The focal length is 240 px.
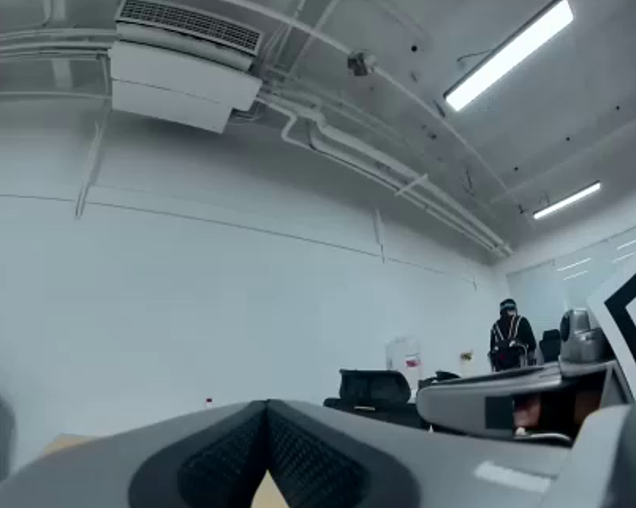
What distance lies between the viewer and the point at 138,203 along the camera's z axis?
4.349 ft

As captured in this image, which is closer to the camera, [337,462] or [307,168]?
[337,462]

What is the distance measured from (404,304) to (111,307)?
8.767 ft

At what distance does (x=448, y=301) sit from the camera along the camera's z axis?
3347 mm

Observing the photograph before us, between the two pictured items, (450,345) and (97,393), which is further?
(450,345)

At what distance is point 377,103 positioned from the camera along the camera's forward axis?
285.5 centimetres

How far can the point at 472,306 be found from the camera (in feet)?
12.852

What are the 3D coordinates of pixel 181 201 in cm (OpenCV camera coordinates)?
(-95.8, -40.0, 152.4)

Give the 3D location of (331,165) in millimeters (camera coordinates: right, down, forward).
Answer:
(174, -1040, 2799)

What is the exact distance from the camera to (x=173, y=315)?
3.945 feet

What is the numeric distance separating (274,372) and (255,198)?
4.522 feet

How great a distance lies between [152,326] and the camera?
110.6 cm

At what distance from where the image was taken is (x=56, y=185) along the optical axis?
990 millimetres

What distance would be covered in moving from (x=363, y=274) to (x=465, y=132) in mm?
2789

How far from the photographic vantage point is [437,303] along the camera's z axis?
3117mm

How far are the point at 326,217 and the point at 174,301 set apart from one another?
1.597m

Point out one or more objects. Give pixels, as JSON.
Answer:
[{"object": "person", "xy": [508, 336]}]

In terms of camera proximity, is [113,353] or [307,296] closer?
[113,353]
